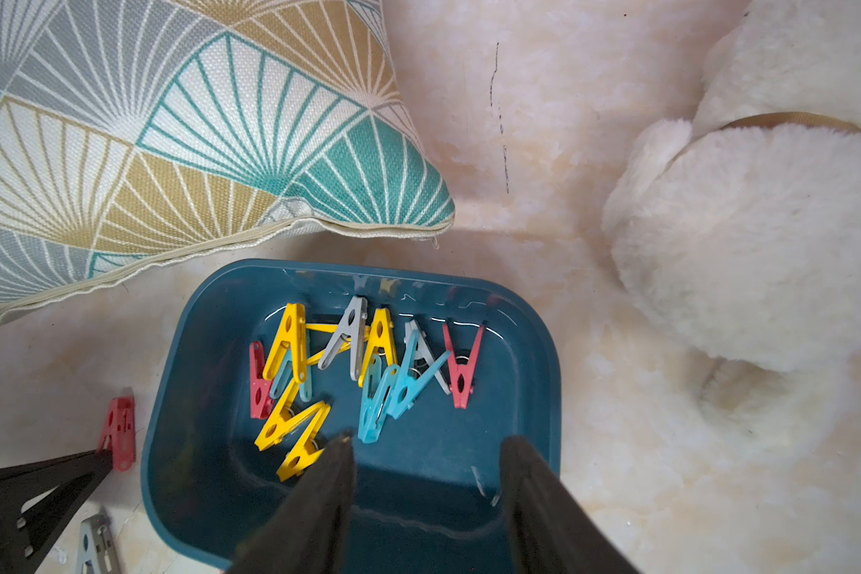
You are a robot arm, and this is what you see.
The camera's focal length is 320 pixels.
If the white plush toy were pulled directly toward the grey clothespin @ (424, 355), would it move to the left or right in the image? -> left
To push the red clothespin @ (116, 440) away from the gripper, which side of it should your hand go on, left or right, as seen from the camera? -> right
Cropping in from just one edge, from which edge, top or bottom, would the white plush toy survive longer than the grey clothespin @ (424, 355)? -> bottom
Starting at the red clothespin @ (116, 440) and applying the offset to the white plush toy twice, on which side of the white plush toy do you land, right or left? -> right
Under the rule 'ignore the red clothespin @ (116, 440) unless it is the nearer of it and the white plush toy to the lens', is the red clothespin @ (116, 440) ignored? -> yes
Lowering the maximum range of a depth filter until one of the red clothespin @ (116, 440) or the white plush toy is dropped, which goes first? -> the red clothespin
